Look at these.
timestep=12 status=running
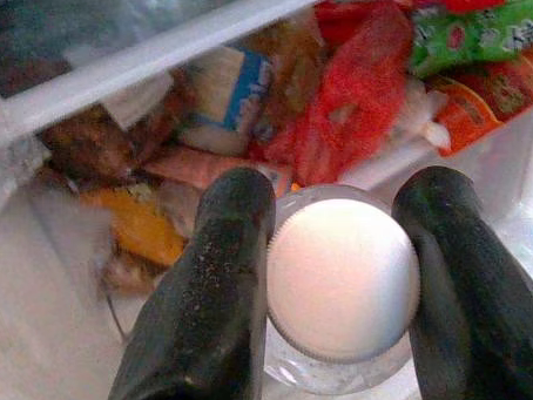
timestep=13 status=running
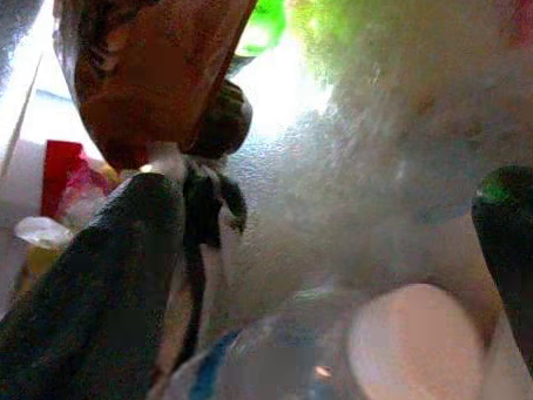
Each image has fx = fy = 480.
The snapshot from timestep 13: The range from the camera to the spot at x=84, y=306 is 0.065 m.
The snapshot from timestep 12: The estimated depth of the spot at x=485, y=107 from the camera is 0.460 m.
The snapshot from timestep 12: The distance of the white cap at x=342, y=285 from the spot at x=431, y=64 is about 0.395 m.
